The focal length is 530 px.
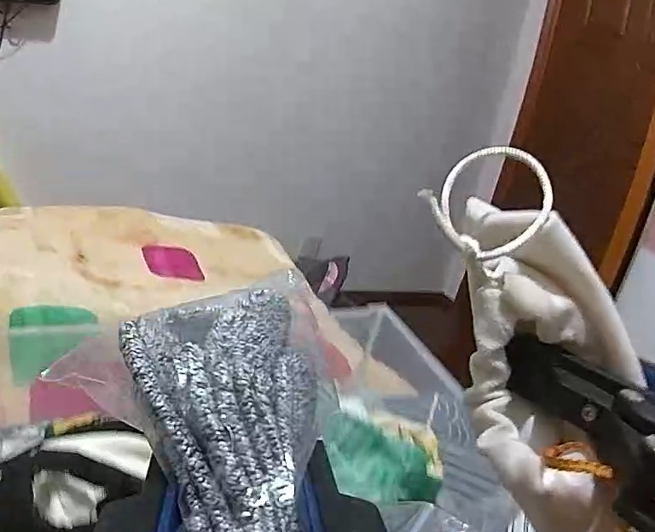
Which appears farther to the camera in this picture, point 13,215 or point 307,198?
point 307,198

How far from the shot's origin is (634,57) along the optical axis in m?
1.696

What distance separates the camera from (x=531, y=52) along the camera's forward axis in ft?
6.920

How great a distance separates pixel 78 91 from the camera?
1.290 m

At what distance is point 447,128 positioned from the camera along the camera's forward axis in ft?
6.945

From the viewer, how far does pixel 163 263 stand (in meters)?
0.751

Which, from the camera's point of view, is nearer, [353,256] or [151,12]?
[151,12]

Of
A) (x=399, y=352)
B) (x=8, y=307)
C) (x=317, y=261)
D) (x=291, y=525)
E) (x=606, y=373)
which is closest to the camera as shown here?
(x=291, y=525)

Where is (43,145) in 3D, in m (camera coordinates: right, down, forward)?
(-0.779, -0.361, 1.292)

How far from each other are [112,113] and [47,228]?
0.807 m

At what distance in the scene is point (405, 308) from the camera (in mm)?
2399

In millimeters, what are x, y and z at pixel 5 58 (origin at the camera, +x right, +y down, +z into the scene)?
(-822, -587, 1130)

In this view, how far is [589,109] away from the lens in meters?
1.885

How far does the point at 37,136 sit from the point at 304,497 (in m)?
1.476

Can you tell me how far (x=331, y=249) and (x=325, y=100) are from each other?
0.590m

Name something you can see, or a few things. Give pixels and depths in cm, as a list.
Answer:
- bagged grey knit [234,440]: 9.7 cm

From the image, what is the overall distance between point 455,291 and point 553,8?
4.693 ft

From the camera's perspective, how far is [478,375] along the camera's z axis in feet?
0.478
